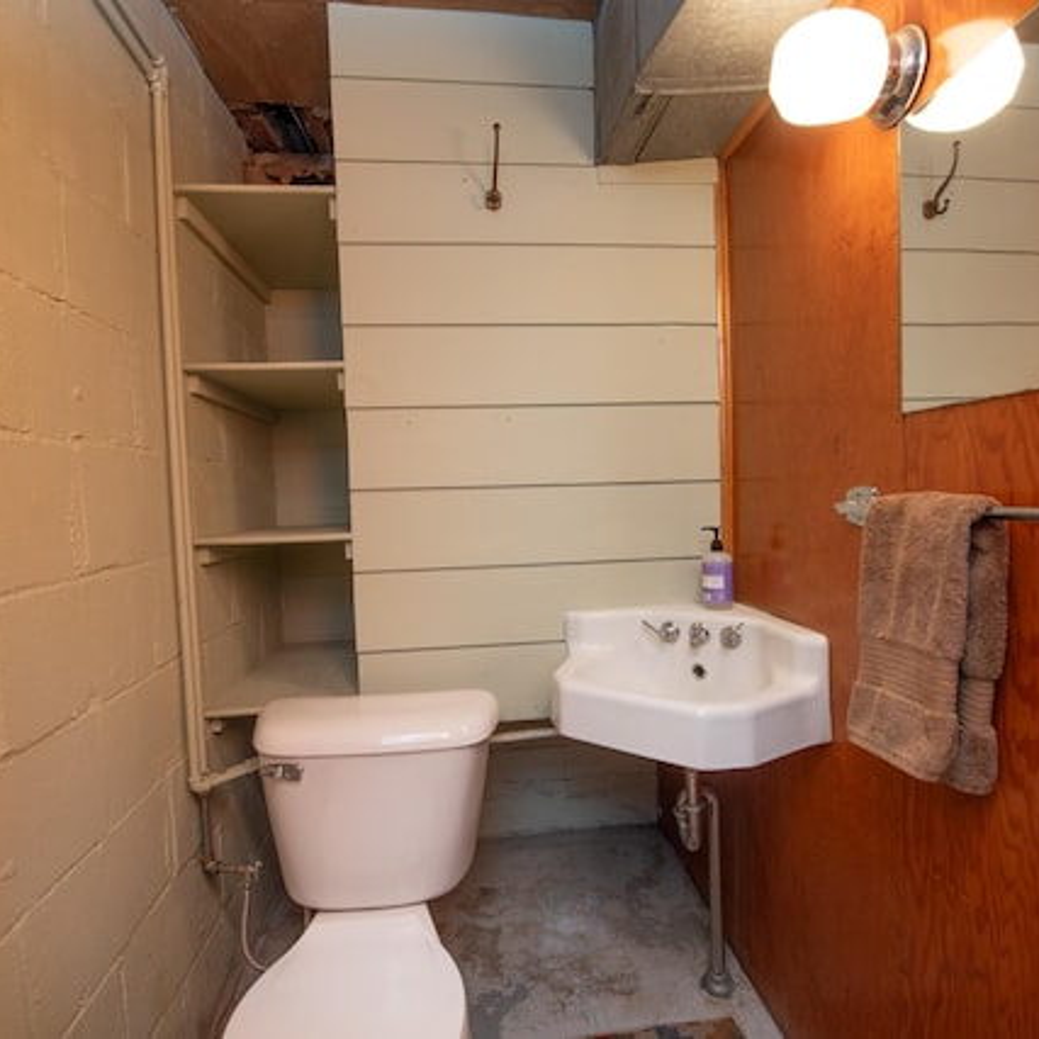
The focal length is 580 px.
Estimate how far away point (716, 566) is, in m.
1.402
